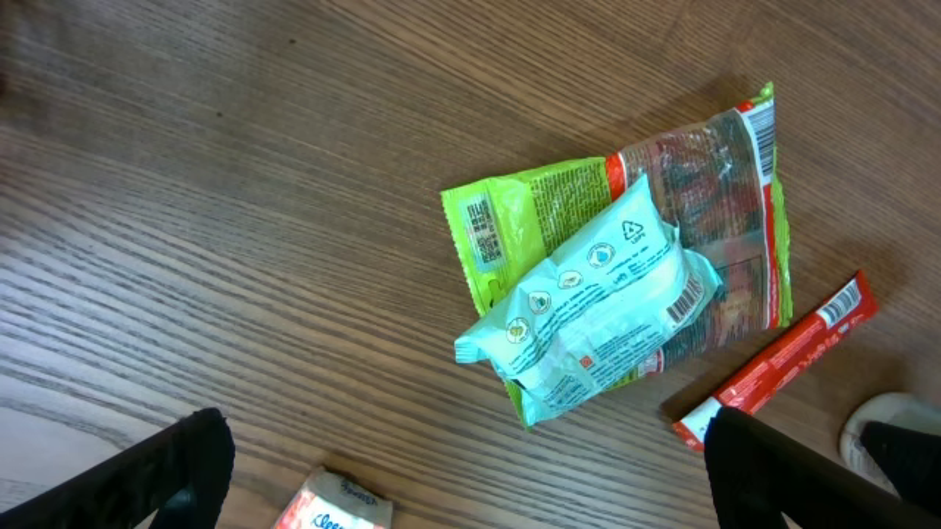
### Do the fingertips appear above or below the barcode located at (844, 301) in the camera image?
In the camera image, the fingertips are below the barcode located at (844, 301).

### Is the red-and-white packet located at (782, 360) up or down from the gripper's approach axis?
You'd move down.

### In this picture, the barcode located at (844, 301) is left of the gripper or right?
From what I can see, right.

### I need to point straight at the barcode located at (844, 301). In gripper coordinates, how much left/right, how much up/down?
The gripper should go 23.2 cm right and 7.7 cm down.

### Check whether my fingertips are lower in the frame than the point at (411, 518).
No.

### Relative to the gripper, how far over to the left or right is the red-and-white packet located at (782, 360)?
Looks like 19.1 cm right.

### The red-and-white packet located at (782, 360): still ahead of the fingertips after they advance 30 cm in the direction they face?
no

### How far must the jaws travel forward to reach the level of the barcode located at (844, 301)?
It's 18.4 cm.

